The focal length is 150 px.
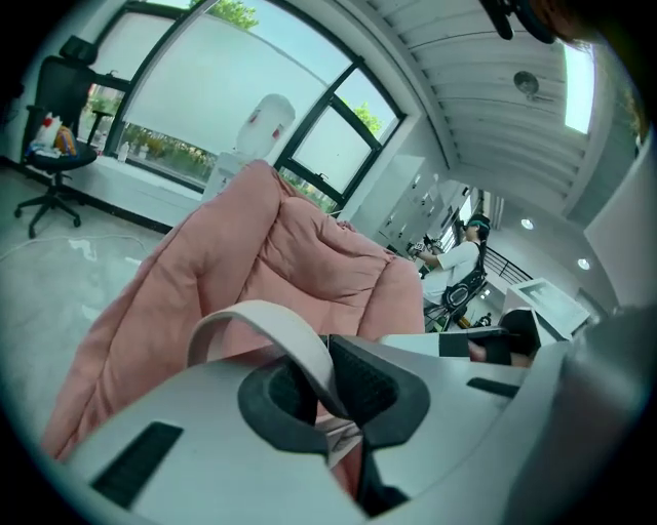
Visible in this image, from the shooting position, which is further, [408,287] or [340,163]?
[340,163]

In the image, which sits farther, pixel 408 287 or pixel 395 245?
pixel 395 245

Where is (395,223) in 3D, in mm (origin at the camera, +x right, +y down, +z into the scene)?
(706, -371, 1506)

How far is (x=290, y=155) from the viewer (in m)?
1.351

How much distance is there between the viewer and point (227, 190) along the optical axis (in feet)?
0.864

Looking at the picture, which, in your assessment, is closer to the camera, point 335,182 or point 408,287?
point 408,287

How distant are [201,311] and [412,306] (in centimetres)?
52.4

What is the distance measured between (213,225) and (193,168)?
1592 millimetres

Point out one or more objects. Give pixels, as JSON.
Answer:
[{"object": "large window", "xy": [204, 92]}]

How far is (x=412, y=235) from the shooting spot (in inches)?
68.85

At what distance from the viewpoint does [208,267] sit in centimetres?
22.8

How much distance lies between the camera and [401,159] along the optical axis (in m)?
1.439

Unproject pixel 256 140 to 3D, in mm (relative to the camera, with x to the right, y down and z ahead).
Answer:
(-449, -749, 798)

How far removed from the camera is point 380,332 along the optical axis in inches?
15.77

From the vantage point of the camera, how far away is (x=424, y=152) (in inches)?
66.13

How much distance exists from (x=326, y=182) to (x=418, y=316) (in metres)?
1.712

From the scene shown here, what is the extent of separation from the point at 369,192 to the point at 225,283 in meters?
1.761

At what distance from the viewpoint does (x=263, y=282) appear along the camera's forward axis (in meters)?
0.351
